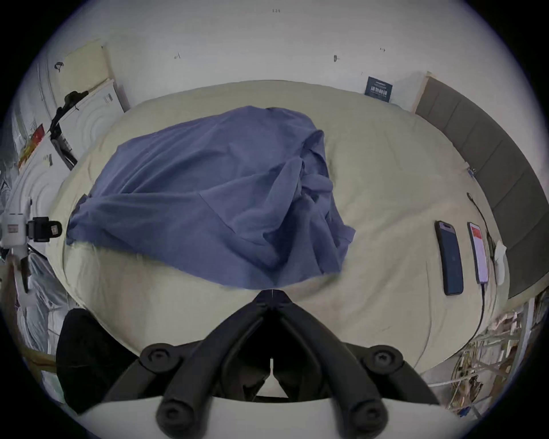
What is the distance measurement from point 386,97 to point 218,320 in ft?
4.280

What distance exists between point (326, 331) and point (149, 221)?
266 mm

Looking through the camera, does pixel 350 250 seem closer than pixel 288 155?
Yes

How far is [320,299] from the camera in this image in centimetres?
17.3

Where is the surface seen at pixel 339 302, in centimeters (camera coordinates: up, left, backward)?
(-9.9, -7.8, -17.0)

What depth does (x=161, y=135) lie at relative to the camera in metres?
0.342

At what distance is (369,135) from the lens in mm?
352

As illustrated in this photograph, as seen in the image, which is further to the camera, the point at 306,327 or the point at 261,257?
the point at 261,257

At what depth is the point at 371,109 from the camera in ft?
1.580

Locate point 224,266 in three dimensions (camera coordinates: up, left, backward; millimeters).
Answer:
(-54, 58, -178)

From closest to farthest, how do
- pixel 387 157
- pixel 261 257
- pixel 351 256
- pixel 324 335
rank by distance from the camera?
pixel 324 335 → pixel 261 257 → pixel 351 256 → pixel 387 157

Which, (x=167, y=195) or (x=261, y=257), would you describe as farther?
(x=167, y=195)

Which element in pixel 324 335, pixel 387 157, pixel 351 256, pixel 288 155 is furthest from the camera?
pixel 387 157

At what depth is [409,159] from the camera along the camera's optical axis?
309 mm

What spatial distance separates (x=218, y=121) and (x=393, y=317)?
1.620ft

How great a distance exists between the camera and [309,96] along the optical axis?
510mm

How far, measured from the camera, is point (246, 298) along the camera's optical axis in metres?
0.173

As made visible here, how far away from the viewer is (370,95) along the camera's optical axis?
0.704 metres

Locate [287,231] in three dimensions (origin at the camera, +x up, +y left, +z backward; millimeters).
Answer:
(-13, -14, -179)

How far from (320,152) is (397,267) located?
0.237m

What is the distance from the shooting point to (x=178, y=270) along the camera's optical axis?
0.185 metres

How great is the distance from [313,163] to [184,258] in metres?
0.254

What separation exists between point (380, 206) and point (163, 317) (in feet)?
1.197
